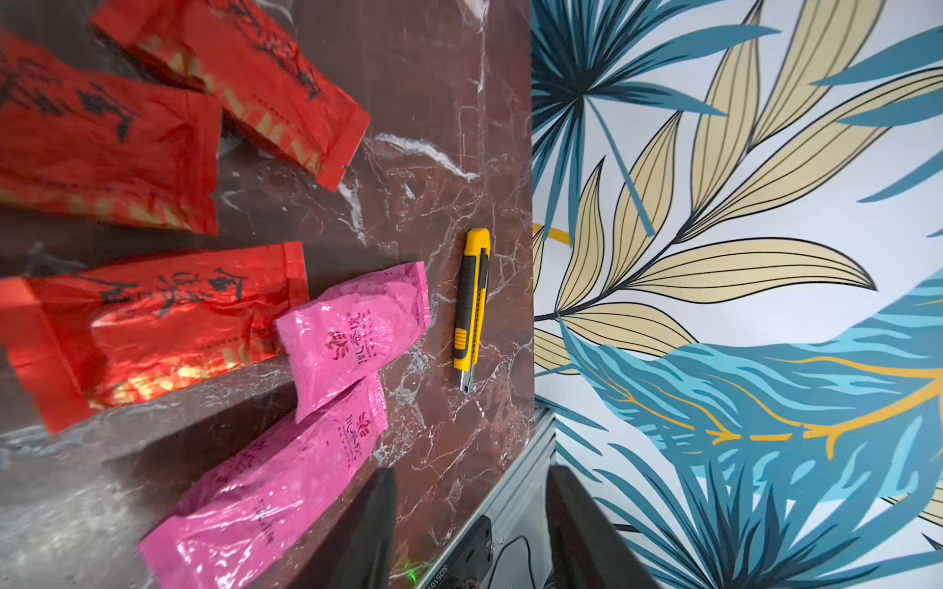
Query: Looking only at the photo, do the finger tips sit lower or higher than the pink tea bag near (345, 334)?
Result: The finger tips are lower in the photo.
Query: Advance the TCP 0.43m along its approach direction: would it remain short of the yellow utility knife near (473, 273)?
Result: no
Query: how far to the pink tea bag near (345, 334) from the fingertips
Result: Measured from the fingertips, the pink tea bag near (345, 334) is 0.123m away.
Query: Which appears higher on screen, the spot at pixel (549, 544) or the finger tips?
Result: The finger tips are higher in the picture.
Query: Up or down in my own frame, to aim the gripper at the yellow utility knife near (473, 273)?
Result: To aim directly at the yellow utility knife near (473, 273), the end effector must shift, in its own frame, down.
